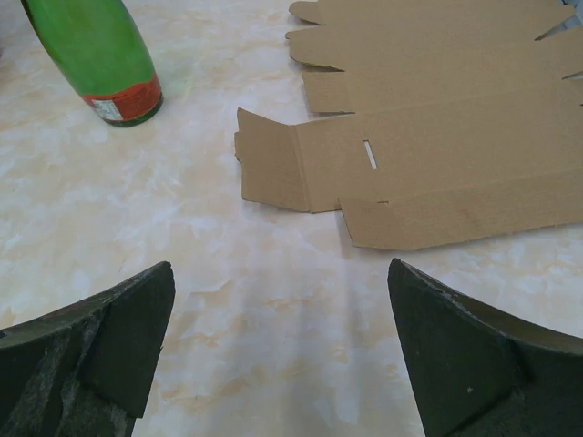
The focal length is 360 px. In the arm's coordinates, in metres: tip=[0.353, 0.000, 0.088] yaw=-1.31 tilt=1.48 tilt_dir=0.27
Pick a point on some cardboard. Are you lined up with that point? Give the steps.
Cardboard: at (456, 146)
Going straight down, the gripper lands at: (295, 328)
Gap right in the image ~ 0.125 m
Gap up in the image ~ 0.135 m
Image right, in the arm's axes = (cos(yaw), sin(yaw)) = (cos(-1.31), sin(-1.31)) = (0.258, -0.966)
Image up, in the arm's axes = (-sin(yaw), cos(yaw)) = (0.966, 0.258)
Move = gap right * image right + gap up * image up = 0.125 * (0.258, -0.966) + 0.135 * (0.966, 0.258) = (0.163, -0.086) m
New position = tip + move = (0.353, 0.000) + (0.163, -0.086) = (0.516, -0.086) m
Length of the move = sqrt(0.163**2 + (-0.086)**2) = 0.184 m
Lined up (within 0.02 m)? 0.184 >= 0.02, so no
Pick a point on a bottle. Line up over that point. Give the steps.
Bottle: at (92, 38)
Going straight down, the gripper lands at: (295, 328)
Gap right in the image ~ -0.136 m
Gap up in the image ~ 0.178 m
Image right, in the arm's axes = (cos(yaw), sin(yaw)) = (cos(-1.31), sin(-1.31)) = (0.258, -0.966)
Image up, in the arm's axes = (-sin(yaw), cos(yaw)) = (0.966, 0.258)
Move = gap right * image right + gap up * image up = -0.136 * (0.258, -0.966) + 0.178 * (0.966, 0.258) = (0.137, 0.177) m
New position = tip + move = (0.353, 0.000) + (0.137, 0.177) = (0.490, 0.177) m
Length of the move = sqrt(0.137**2 + 0.177**2) = 0.224 m
Lined up before moving (within 0.02 m)? 0.224 >= 0.02, so no
